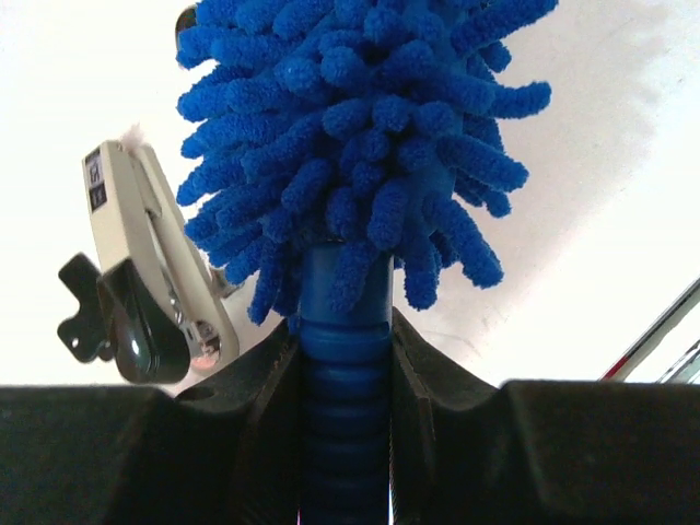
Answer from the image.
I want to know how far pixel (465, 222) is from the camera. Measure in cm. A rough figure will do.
Roughly 10 cm from the viewpoint.

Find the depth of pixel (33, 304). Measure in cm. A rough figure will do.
Pixel (33, 304) sits about 32 cm away.

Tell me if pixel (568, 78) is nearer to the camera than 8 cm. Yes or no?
No

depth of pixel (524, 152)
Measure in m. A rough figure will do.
Looks like 0.20 m.

